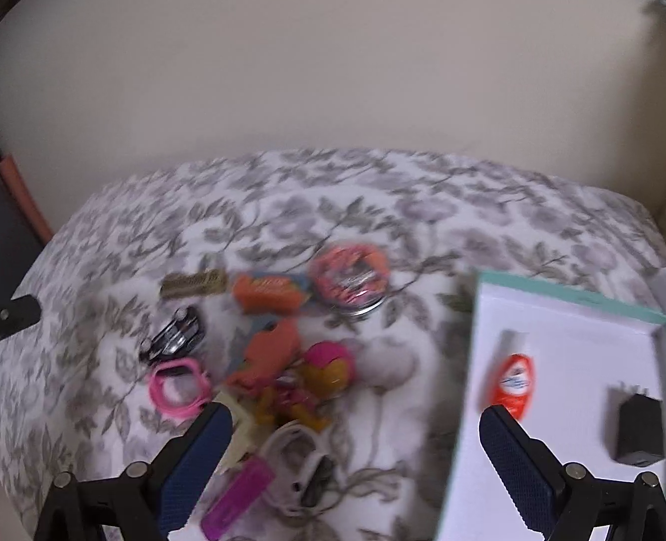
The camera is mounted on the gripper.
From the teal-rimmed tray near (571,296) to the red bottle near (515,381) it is 108 mm.
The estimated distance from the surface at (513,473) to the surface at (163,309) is 337 mm.
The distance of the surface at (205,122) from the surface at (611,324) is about 696 mm.
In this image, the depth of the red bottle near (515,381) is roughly 172 mm.
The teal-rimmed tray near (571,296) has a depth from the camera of 209 mm.
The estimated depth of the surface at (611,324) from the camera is 200 mm.
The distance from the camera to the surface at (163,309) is 299 mm.
